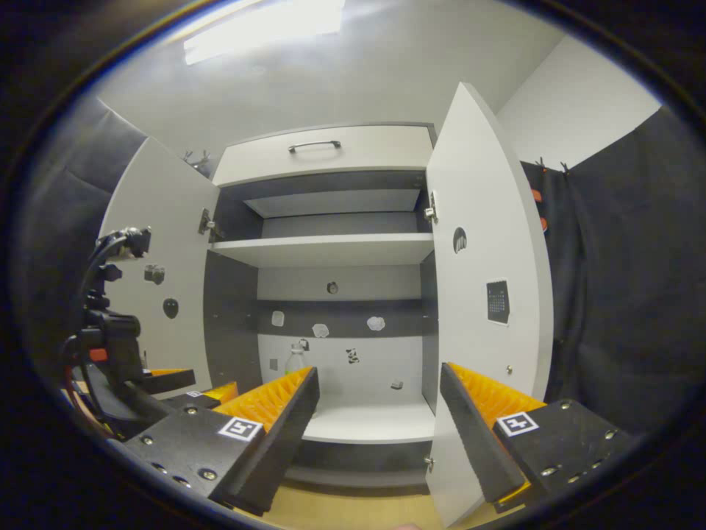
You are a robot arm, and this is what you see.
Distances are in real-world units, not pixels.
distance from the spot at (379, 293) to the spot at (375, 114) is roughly 189.5 centimetres
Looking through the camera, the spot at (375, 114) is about 167.2 centimetres away.
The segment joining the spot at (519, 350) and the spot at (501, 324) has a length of 3.8 centimetres.
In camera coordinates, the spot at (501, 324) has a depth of 17.4 centimetres.
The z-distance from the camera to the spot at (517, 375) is 13.4 centimetres.
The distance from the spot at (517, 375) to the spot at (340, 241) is 36.9 centimetres.
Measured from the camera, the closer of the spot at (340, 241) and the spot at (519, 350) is the spot at (519, 350).
